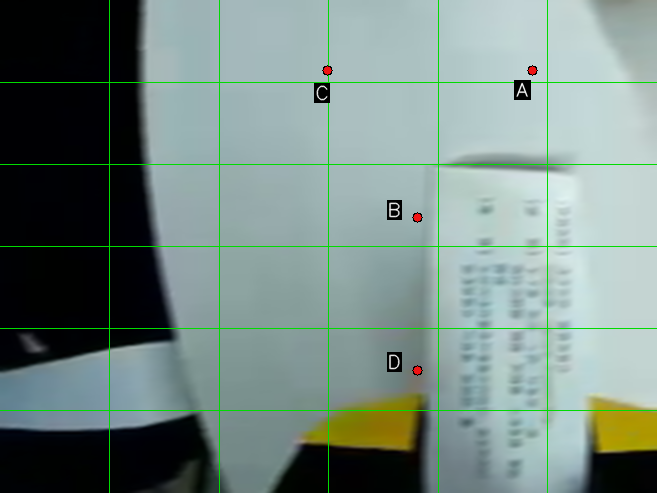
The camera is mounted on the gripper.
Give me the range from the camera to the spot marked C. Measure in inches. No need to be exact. 8 inches
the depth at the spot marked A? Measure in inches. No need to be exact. 7 inches
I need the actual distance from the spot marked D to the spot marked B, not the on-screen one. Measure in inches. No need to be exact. 2 inches
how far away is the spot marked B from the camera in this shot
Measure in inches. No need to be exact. 7 inches
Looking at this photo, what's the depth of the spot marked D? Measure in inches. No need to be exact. 6 inches
